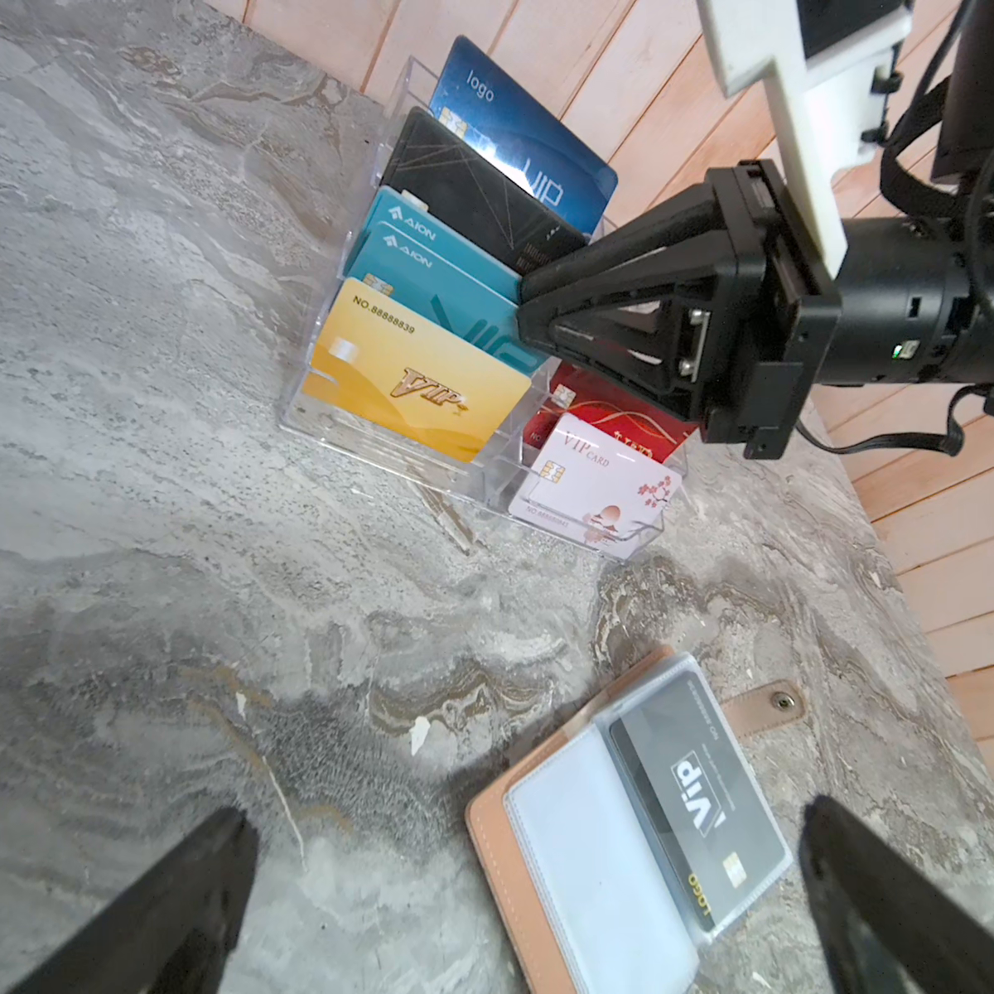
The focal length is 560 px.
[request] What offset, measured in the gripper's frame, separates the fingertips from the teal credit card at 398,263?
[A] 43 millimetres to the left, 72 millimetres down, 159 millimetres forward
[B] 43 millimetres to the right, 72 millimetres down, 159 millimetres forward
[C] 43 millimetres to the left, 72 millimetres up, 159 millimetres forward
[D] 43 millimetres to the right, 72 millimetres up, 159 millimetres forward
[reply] C
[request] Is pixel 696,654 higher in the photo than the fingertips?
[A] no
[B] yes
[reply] B
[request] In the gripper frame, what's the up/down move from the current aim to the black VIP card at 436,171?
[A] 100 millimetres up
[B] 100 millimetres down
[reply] A
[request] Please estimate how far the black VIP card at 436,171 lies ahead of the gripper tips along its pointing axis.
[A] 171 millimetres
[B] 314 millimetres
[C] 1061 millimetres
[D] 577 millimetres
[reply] A
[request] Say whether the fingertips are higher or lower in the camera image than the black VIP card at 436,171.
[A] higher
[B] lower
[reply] B
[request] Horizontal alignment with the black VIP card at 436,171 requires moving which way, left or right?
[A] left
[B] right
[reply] A
